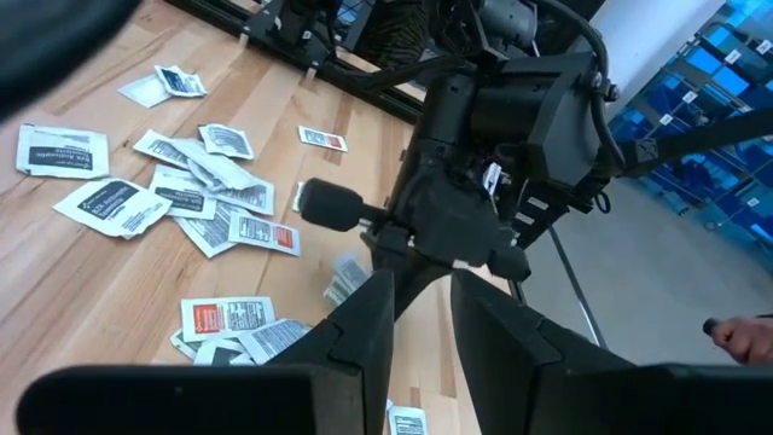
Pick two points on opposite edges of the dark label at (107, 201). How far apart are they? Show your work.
True span ≈ 3.4 cm
Opposite edges: (91, 213), (129, 186)
Apparent span = √((129 - 91)² + (213 - 186)²) = 47 px
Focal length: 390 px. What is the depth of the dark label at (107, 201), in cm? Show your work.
Depth = focal length × true span / apparent span = 390 × 3.4 / 47 = 28.2 cm
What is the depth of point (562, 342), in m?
0.065
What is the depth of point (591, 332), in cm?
202.9
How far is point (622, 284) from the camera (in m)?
2.598
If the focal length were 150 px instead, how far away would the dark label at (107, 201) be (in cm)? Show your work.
Depth = focal length × true span / apparent span = 150 × 3.4 / 47 = 10.9 cm
